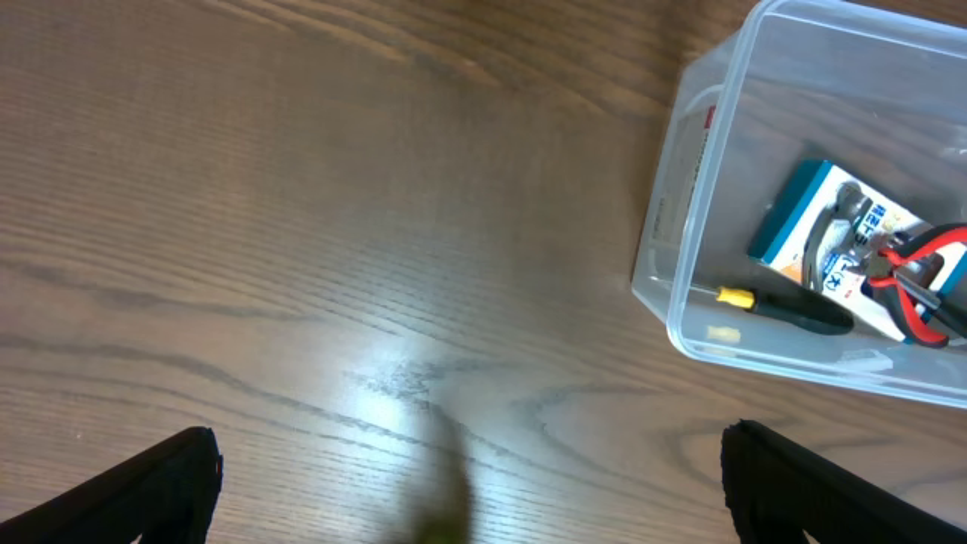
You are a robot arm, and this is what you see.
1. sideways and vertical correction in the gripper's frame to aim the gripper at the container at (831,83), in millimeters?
Right by 232mm; up by 42mm.
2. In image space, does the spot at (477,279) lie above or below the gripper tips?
Above.
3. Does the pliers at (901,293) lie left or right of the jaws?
Right.
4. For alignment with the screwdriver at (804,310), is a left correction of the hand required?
No.
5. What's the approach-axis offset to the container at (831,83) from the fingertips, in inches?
11.0in.
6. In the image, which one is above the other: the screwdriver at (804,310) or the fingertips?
The screwdriver at (804,310).
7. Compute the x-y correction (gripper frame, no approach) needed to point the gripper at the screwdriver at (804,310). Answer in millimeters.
Right by 230mm; down by 109mm.
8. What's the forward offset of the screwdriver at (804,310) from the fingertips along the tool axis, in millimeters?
235mm.
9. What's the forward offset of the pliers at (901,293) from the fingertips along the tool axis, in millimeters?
206mm.
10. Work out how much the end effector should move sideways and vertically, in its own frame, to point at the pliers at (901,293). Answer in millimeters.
Right by 269mm; down by 79mm.
